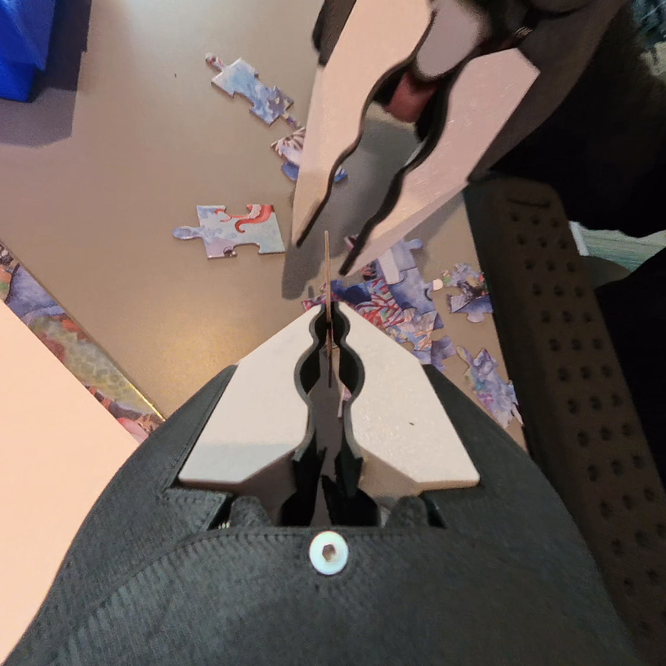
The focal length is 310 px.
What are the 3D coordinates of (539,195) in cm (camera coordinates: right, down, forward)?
(18.3, -12.1, 27.7)

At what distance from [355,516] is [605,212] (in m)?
0.361

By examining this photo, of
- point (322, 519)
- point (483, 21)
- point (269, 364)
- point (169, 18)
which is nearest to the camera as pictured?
point (269, 364)

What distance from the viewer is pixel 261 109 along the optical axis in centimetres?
22.1

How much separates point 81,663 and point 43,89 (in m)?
0.259

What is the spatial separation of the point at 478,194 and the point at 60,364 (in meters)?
0.302

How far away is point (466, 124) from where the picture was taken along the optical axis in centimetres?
12.1

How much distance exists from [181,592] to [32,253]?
0.591 feet

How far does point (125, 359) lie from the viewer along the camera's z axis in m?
0.150

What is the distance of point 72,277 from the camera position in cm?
15.3

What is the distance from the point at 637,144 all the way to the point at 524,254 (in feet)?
0.466

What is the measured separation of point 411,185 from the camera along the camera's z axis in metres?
0.129

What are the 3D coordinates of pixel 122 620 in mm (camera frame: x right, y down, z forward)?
(-29, 40, 42)

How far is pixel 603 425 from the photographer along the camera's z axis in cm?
21.8

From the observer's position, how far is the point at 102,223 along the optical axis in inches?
6.50

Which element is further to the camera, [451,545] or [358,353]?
[358,353]

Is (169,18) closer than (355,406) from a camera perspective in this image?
No

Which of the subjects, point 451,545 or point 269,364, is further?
point 269,364

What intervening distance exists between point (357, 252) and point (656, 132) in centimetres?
30.6

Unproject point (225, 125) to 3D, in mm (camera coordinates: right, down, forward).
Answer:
(-72, -138, 209)

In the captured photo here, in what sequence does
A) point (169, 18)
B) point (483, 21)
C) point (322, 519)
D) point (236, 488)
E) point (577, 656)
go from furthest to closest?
1. point (169, 18)
2. point (322, 519)
3. point (483, 21)
4. point (236, 488)
5. point (577, 656)

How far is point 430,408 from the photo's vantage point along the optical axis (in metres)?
0.080

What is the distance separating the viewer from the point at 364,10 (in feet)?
0.352
